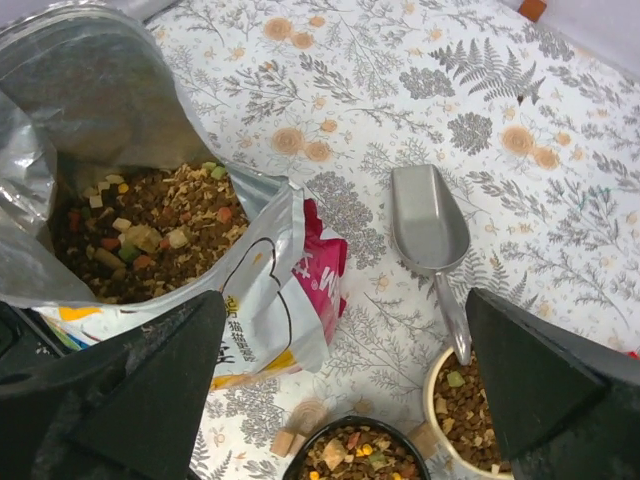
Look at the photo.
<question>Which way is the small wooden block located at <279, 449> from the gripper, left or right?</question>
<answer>left</answer>
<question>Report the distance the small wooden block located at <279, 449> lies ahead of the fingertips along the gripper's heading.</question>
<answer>2.5 centimeters</answer>
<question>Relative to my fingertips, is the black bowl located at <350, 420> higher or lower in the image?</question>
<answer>lower</answer>
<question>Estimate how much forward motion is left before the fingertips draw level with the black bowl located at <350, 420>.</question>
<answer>4.3 centimeters</answer>
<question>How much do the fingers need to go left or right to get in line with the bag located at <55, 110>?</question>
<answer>left 18.6 centimeters</answer>
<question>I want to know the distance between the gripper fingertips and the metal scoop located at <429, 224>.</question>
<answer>36.4 centimeters</answer>
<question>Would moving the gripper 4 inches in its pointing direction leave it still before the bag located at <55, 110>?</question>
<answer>yes</answer>
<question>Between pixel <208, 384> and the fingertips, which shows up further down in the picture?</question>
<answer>pixel <208, 384></answer>
